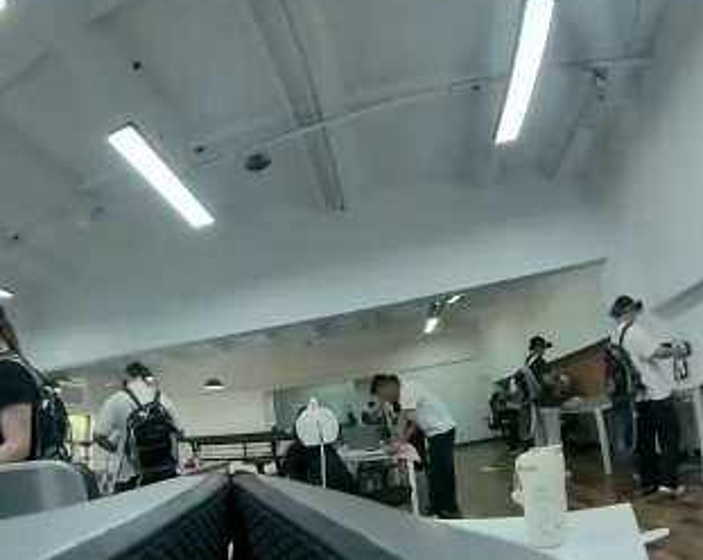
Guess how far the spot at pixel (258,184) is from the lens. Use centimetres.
Close to 337.4 cm.
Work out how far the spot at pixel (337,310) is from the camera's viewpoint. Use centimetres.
About 342.7 cm from the camera.
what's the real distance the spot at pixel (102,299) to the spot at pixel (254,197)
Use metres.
2.485 m or so.
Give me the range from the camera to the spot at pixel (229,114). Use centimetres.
Somewhere near 254.4 cm.
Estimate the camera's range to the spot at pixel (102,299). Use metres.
Close to 3.642 m.
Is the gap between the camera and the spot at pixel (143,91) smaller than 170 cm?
Nope.
